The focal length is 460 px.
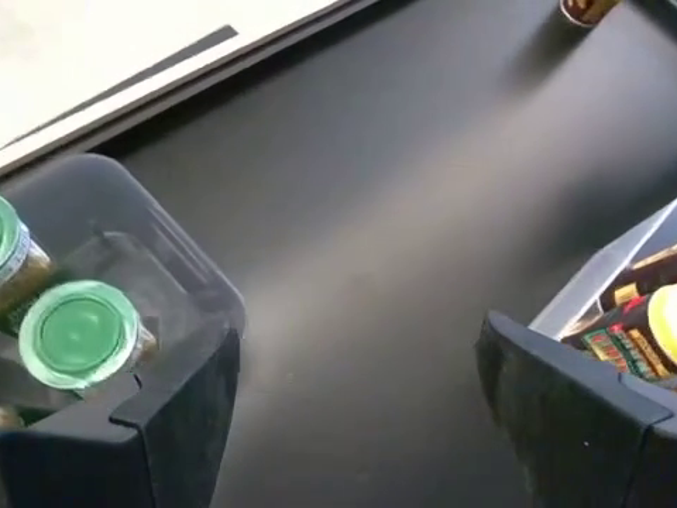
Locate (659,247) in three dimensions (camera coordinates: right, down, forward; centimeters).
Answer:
(24.3, -0.5, 35.7)

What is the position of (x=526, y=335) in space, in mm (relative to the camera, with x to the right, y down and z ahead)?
(37, 16, 92)

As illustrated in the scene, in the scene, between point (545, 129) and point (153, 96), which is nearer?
point (153, 96)

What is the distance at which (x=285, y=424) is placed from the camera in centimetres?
29.0

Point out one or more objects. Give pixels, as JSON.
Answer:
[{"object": "clear bin", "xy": [191, 268]}]

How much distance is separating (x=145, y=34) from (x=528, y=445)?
413 millimetres

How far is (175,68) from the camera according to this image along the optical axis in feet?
1.145

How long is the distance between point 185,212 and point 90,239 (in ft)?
0.218

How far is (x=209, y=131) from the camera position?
35.9cm

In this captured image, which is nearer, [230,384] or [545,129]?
[230,384]

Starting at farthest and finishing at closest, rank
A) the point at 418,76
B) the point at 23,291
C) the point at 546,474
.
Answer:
the point at 418,76, the point at 23,291, the point at 546,474

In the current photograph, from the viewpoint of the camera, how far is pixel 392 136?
15.63 inches

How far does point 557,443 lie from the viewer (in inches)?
3.04

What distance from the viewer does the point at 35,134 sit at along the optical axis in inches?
12.17

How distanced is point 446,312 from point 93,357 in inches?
9.71

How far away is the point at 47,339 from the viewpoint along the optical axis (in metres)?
0.172

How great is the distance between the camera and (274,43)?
381 millimetres

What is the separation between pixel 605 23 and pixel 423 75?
25.0 centimetres
